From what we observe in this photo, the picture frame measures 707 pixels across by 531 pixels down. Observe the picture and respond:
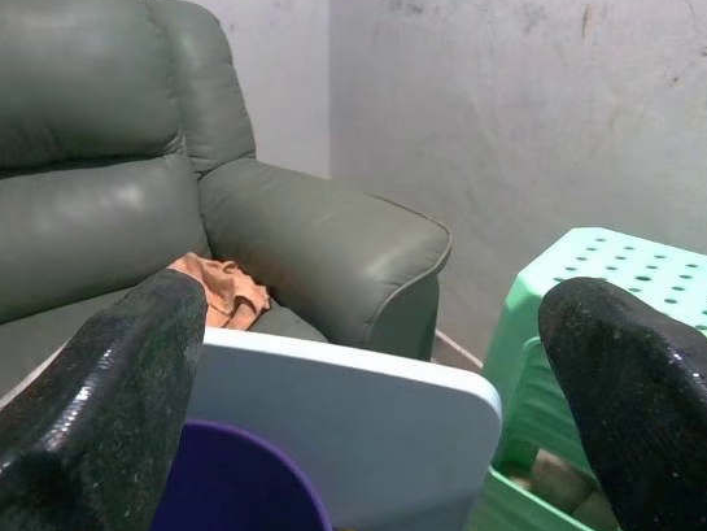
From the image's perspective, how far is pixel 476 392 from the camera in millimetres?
428

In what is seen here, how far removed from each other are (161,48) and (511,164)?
735 millimetres

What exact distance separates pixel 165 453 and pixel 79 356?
2.2 cm

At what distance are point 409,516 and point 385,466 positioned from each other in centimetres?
5.8

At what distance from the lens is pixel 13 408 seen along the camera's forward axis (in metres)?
0.058

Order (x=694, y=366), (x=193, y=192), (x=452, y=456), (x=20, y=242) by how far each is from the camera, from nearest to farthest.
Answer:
(x=694, y=366), (x=452, y=456), (x=20, y=242), (x=193, y=192)

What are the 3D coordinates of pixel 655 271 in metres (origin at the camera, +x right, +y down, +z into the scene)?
(0.392, 0.008, 0.701)

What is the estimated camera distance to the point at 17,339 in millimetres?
832

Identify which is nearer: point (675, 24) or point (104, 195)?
point (675, 24)

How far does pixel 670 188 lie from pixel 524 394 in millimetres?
410

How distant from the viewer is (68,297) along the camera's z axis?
0.928m

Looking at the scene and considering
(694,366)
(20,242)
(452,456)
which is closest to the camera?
(694,366)

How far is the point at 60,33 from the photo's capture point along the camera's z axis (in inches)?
35.23

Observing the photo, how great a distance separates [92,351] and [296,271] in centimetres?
80.4

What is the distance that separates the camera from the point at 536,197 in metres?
1.033

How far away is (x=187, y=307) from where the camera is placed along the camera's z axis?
87 millimetres

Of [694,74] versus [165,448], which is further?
[694,74]

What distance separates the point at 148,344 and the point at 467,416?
0.399m

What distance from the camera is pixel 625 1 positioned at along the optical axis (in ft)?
2.687

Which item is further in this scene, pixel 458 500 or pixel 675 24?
pixel 675 24

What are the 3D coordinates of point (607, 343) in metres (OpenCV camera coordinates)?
(0.038, 0.012, 0.081)

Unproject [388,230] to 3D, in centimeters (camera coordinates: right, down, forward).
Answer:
(5.5, -5.7, 85.5)

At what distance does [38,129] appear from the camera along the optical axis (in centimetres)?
89.5
